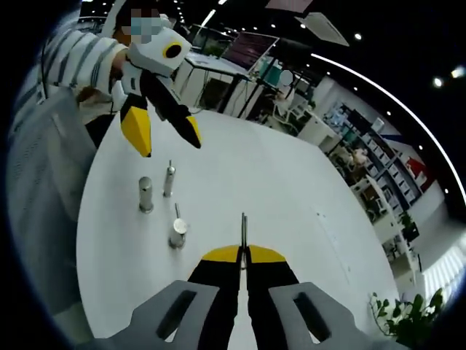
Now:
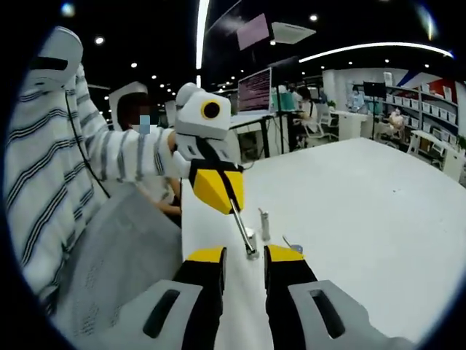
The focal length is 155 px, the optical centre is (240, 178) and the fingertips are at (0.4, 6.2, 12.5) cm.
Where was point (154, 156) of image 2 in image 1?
[95, 65]
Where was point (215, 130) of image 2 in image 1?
[166, 69]
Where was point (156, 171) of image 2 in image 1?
[89, 81]
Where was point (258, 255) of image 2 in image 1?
[151, 209]
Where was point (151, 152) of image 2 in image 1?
[93, 61]
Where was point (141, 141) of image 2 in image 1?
[91, 46]
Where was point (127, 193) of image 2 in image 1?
[60, 98]
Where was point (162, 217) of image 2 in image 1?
[83, 132]
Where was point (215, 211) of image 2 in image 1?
[134, 149]
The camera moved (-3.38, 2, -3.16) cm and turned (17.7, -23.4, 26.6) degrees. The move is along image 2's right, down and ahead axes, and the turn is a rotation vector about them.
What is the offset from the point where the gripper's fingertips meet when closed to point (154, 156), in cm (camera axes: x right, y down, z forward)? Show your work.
Same point in image 1: (95, 65)
Lens distortion: too large to triangulate
Estimated depth: about 25.7 cm
Right of the camera: about -16.1 cm
Down from the camera: about -4.2 cm
From the fingertips = (right, down, depth) - fingertips = (-16.1, -4.2, 25.7) - (0.4, 6.2, 12.5) = (-16.5, -10.4, 13.2) cm
Is that point where the fingertips would close? no
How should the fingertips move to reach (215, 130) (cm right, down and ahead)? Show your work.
Same point in image 1: (166, 69)
Lens distortion: too large to triangulate
Estimated depth: about 21.1 cm
Right of the camera: about -3.5 cm
Down from the camera: about -6.8 cm
From the fingertips = (right, down, depth) - fingertips = (-3.5, -6.8, 21.1) - (0.4, 6.2, 12.5) = (-3.9, -13.0, 8.6) cm
Is that point where the fingertips would close? no
